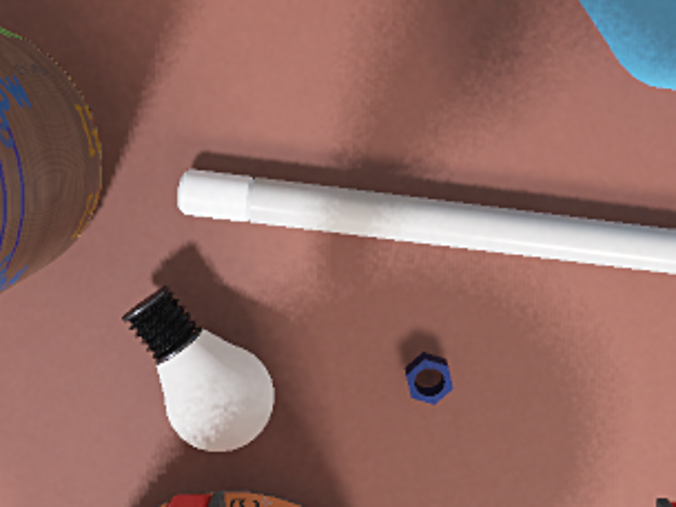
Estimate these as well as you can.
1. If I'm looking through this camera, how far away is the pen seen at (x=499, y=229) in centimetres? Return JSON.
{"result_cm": 15.7}
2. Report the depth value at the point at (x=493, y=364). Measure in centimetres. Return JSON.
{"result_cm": 17.3}
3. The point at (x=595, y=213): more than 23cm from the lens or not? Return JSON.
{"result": false}
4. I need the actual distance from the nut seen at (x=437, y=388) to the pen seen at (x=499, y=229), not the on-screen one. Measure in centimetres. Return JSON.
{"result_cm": 4.0}
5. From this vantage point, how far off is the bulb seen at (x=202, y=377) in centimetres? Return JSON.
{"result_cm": 15.5}
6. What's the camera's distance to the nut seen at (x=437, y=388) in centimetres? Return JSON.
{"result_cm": 17.3}
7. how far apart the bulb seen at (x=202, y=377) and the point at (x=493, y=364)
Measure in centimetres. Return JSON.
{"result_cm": 6.5}
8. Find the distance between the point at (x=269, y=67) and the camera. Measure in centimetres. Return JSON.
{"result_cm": 16.0}
